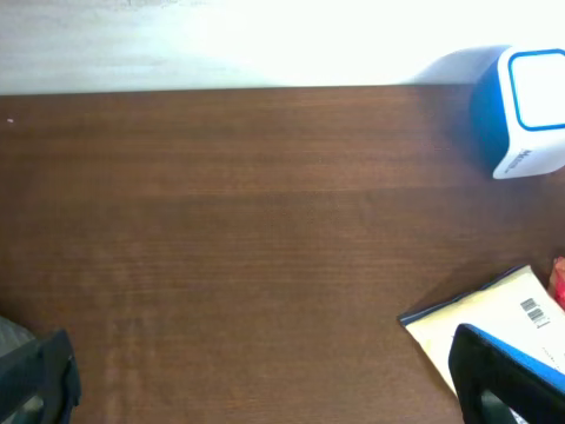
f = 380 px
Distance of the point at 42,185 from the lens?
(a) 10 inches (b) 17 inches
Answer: b
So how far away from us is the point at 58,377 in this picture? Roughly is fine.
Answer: 3 inches.
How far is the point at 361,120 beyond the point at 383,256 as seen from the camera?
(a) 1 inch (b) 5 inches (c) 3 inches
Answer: c
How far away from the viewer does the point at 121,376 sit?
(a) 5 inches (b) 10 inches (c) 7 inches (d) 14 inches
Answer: d
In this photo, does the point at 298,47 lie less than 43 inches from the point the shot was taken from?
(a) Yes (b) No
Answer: a
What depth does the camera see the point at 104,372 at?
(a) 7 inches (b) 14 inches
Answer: b
